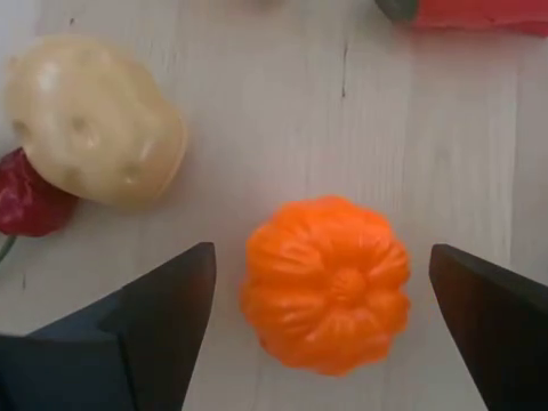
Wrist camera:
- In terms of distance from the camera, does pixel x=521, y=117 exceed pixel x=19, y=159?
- Yes
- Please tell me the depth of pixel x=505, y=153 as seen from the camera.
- 15.0 cm
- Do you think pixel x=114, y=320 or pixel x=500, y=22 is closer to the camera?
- Pixel x=114, y=320
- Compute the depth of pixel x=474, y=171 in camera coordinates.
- 14.7 cm
